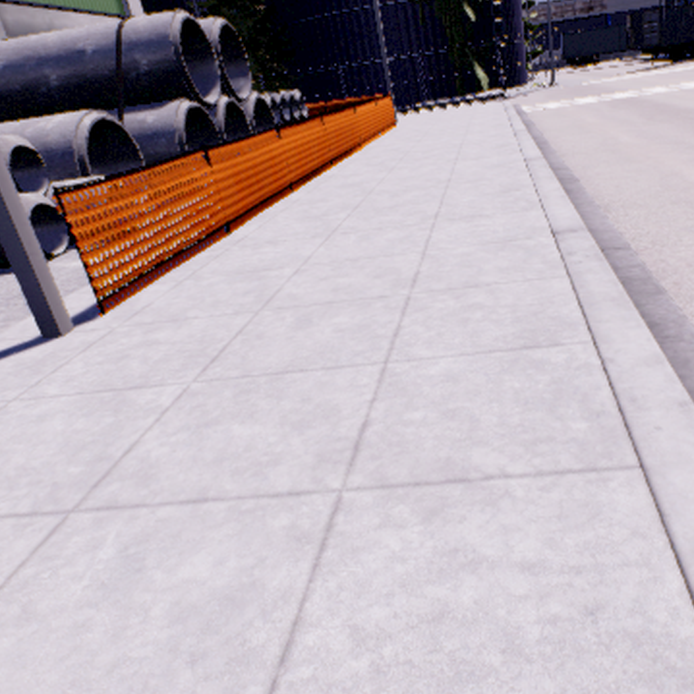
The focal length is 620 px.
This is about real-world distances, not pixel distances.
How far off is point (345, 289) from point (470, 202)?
3237 mm

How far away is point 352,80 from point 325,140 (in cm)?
3066

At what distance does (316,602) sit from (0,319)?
6218 mm

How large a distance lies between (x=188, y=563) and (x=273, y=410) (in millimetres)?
1154

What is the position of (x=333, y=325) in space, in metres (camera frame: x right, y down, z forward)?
(-0.06, -0.15, 4.57)

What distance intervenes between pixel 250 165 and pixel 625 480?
27.0ft

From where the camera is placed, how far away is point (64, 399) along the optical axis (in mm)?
4311

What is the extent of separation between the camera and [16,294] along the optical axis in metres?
8.19

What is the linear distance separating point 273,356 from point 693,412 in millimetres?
2640

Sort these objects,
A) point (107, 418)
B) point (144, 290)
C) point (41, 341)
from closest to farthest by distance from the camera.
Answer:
point (107, 418) < point (41, 341) < point (144, 290)

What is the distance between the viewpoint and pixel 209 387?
3.99 m

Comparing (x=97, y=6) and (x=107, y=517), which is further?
(x=97, y=6)

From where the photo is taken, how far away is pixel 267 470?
2957 mm

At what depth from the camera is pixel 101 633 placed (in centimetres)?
225

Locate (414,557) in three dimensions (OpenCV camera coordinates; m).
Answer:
(0.25, 0.75, 2.19)

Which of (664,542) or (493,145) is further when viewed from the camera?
(493,145)

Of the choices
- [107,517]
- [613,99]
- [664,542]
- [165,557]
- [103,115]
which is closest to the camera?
[664,542]

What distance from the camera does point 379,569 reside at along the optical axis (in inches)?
86.0

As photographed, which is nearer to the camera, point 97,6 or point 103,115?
point 103,115

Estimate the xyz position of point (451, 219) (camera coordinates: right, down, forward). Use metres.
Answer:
(1.25, -1.48, 7.08)

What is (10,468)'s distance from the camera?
3.55 meters

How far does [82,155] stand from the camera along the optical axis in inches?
458

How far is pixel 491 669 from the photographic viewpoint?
5.59 ft
